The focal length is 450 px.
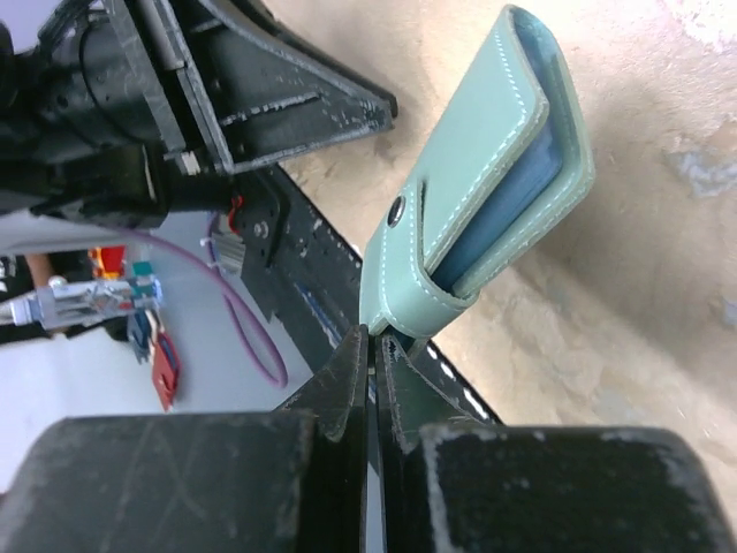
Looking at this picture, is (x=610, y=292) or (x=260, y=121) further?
(x=260, y=121)

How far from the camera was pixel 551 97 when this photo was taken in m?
0.093

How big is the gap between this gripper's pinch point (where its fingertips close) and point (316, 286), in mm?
196

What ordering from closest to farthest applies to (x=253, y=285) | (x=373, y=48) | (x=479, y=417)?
(x=479, y=417) < (x=373, y=48) < (x=253, y=285)

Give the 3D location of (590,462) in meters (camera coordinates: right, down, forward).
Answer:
(0.015, 0.013, 0.032)

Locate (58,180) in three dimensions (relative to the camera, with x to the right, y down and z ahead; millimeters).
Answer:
(-212, -68, 297)

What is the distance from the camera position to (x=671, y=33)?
0.146 m

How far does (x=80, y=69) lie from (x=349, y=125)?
0.416 feet

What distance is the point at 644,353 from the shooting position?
168mm

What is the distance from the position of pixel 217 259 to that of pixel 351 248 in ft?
0.756

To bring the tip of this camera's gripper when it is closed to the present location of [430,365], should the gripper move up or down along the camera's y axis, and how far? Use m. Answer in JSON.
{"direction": "down", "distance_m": 0.029}

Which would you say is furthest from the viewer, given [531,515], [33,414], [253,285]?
[33,414]

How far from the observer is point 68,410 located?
7.628 feet

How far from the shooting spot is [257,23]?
8.38 inches

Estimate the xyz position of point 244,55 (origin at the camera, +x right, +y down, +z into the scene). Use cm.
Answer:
(-5.9, -10.1, 20.0)

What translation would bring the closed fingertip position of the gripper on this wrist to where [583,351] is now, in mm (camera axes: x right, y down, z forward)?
(87, 11, 38)

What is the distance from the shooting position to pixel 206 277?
20.36 inches

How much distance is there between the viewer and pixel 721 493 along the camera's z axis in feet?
0.511

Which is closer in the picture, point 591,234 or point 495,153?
point 495,153

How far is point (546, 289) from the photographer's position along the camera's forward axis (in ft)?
0.645

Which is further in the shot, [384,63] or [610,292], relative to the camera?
[384,63]

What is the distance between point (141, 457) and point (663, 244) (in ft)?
0.572

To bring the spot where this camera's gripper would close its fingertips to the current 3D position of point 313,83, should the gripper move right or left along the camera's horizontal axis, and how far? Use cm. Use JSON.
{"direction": "left", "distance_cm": 2.7}

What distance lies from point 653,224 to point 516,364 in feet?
0.287

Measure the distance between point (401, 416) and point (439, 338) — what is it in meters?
0.176

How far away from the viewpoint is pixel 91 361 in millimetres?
2564

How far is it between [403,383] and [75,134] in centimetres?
22.8
